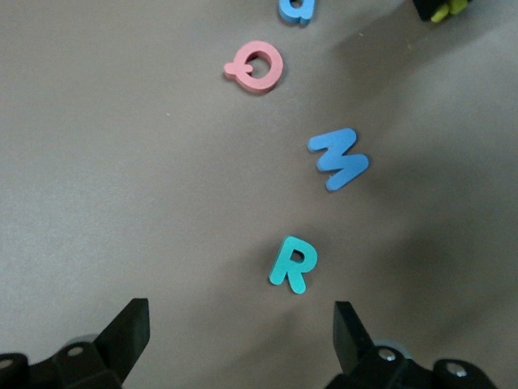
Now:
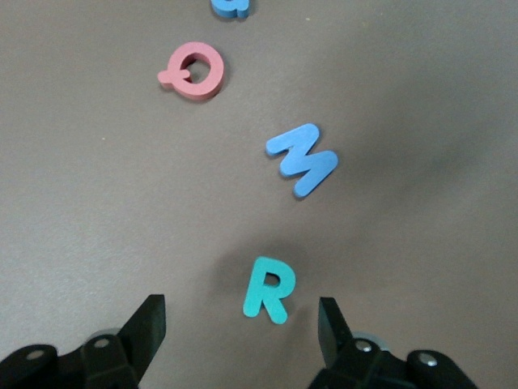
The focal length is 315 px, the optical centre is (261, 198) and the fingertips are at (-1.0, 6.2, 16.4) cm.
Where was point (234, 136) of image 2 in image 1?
[281, 129]
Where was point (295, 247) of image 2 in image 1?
[320, 232]
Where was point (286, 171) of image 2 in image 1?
[323, 167]
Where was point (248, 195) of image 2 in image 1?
[286, 182]
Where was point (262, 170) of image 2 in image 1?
[302, 163]
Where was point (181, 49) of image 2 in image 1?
[248, 45]
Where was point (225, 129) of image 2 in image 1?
[274, 121]
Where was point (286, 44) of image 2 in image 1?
[339, 55]
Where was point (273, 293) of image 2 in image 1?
[297, 268]
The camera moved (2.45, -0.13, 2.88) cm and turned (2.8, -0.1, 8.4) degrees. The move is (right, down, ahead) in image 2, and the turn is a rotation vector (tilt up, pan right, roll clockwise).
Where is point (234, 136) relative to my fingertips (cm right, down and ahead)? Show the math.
Same point in image 1: (281, 129)
Lens distortion: small
With the camera's turn undone = (281, 129) rotated by (-2.8, 0.1, -8.4) degrees = (272, 143)
Parallax in x = 272 − 234 = 38 px
Pixels from centre = 272 − 261 = 11 px
Depth = (focal length × move right − pixels from centre × move ahead) ÷ parallax = (315 × 2.45 − 11 × 2.88) ÷ 38 = (771.75 − 31.68) ÷ 38 = 740.07 ÷ 38 = 19.5 cm
Right of the camera = (x − centre x) × depth ÷ focal length = (234 − 261) × 19.5 ÷ 315 = -1.7 cm
Down from the camera = (y − centre y) × depth ÷ focal length = (136 − 198) × 19.5 ÷ 315 = -3.8 cm
From the fingertips = (right, down, depth) − fingertips = (-1.7, -3.8, 19.5) − (-1.0, 6.2, 16.4) = (-0.7, -10.0, 3.1) cm
Would the fingertips close on that exact spot? no
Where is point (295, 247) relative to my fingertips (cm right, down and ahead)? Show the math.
Same point in image 1: (320, 232)
Lens distortion: small
With the camera's turn undone = (320, 232) rotated by (-2.8, 0.1, -8.4) degrees = (326, 239)
Parallax in x = 326 − 295 = 31 px
Pixels from centre = 326 − 261 = 65 px
Depth = (focal length × move right − pixels from centre × move ahead) ÷ parallax = (315 × 2.45 − 65 × 2.88) ÷ 31 = (771.75 − 187.2) ÷ 31 = 584.55 ÷ 31 = 18.9 cm
Right of the camera = (x − centre x) × depth ÷ focal length = (295 − 261) × 18.9 ÷ 315 = 2.0 cm
Down from the camera = (y − centre y) × depth ÷ focal length = (247 − 198) × 18.9 ÷ 315 = 2.9 cm
From the fingertips = (right, down, depth) − fingertips = (2.0, 2.9, 18.9) − (-1.0, 6.2, 16.4) = (3.0, -3.3, 2.5) cm
Would the fingertips close on that exact spot? no
